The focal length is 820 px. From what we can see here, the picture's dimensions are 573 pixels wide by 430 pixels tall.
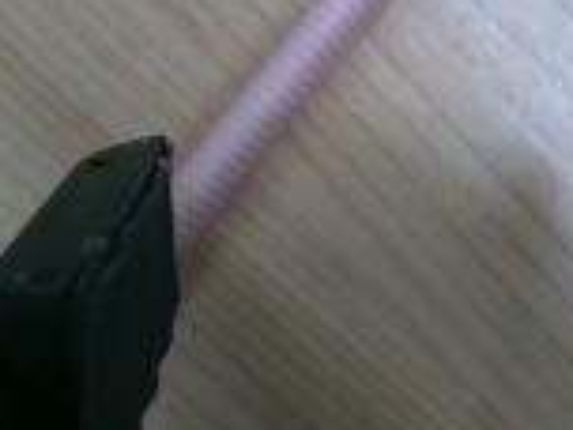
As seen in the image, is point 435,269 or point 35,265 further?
point 435,269

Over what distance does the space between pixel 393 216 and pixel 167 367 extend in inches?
1.74

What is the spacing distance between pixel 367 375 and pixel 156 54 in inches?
2.45

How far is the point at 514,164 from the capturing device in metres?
0.13

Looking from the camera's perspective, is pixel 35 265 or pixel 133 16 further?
pixel 133 16

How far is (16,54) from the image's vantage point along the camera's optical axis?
135mm

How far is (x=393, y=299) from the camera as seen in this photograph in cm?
13.3

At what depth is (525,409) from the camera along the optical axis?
133mm

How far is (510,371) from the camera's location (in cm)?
13.3

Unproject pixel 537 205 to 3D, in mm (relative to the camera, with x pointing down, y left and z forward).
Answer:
(-2, -40, 130)

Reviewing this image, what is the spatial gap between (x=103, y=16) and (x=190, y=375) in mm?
60

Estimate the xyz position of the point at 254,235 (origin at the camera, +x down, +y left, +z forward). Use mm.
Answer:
(3, 5, 134)

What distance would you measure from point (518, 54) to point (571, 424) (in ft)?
0.20

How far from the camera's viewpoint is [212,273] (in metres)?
0.14

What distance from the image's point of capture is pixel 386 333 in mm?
134

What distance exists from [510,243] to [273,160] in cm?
4.0

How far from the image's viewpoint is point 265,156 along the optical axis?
0.13 m

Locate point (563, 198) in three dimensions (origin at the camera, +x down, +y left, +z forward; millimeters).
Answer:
(-3, -45, 129)

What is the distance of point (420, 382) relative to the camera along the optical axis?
0.440ft

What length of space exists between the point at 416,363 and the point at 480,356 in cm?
1.0
